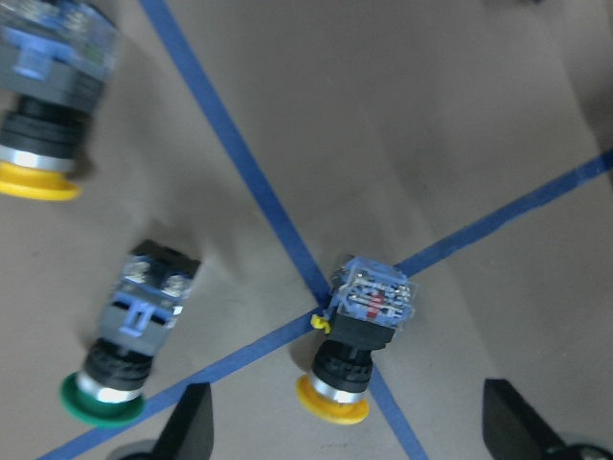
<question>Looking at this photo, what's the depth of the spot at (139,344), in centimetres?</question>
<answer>18.5 centimetres</answer>
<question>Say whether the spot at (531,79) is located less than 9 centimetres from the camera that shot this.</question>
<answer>No</answer>
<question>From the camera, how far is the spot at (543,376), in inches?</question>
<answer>9.9 inches</answer>
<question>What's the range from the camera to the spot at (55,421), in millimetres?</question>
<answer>229 millimetres</answer>
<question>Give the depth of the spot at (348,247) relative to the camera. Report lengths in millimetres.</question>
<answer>222 millimetres</answer>
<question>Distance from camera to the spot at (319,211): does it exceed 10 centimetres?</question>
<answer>Yes</answer>
